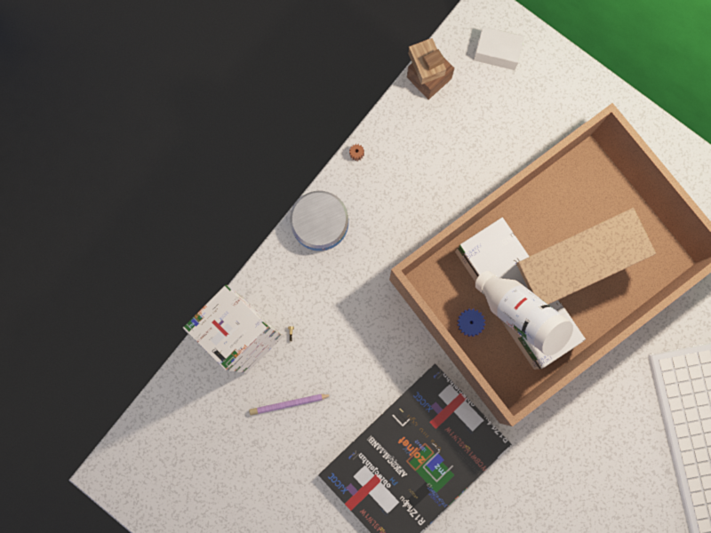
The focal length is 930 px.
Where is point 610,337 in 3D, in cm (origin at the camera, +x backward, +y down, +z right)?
(-126.8, 9.6, 34.7)

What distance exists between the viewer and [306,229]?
133.9cm

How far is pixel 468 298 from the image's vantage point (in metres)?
1.355

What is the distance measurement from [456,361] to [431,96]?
15.74 inches

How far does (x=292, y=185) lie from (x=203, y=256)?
0.938 feet

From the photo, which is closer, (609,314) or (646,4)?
(609,314)

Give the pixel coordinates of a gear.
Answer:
(356, 155)

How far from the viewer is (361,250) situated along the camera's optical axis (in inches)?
53.93

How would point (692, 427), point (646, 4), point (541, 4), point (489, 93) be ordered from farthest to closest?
point (541, 4) → point (646, 4) → point (489, 93) → point (692, 427)

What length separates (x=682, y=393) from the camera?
131.9 centimetres

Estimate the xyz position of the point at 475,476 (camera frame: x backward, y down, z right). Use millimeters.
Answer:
(-1310, 296, 169)

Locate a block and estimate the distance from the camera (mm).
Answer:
[434,59], 1314 mm

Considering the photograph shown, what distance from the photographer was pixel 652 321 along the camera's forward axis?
135.0 centimetres

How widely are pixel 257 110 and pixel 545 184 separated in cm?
116.9

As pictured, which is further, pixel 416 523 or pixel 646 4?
pixel 646 4

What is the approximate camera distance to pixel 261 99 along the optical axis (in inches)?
93.86

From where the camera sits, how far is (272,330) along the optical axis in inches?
47.41

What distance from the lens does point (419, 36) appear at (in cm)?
240.1

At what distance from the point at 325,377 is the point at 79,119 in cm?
134.3

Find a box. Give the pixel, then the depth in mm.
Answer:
[233,331], 1143 mm
